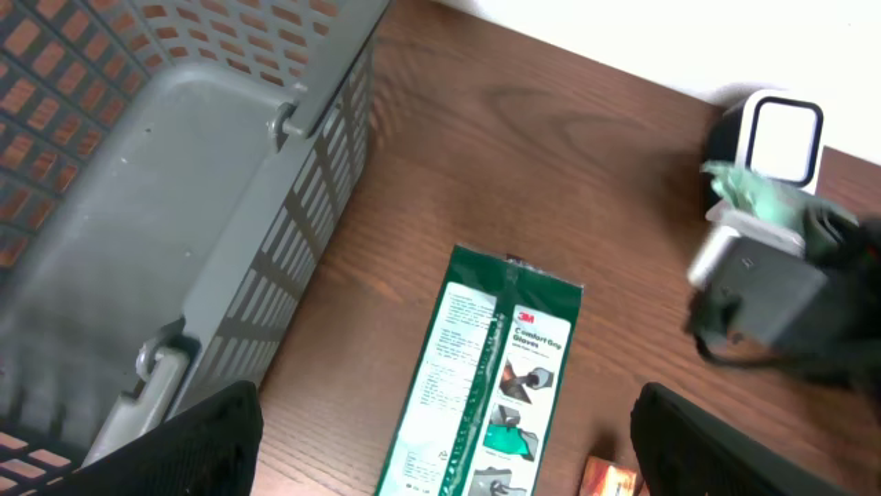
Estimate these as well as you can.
Work out where to send the fingers, relative to themselves, to reach the green packet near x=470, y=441. (in centimetres) Format: JSON Positive means right and down and forward.
Answer: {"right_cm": 2.4, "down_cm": 26.1, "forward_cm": 21.4}
